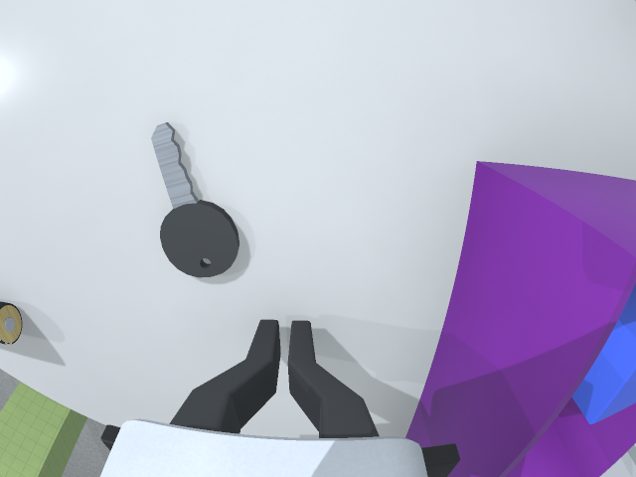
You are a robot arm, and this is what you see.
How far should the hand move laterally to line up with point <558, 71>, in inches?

right 3.7 inches

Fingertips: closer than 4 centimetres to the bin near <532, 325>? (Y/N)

N

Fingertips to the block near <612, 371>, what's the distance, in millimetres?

139 millimetres

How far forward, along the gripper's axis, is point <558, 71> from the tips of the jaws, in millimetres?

10 millimetres

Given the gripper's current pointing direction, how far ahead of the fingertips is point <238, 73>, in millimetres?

6 millimetres

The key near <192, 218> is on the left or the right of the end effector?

left

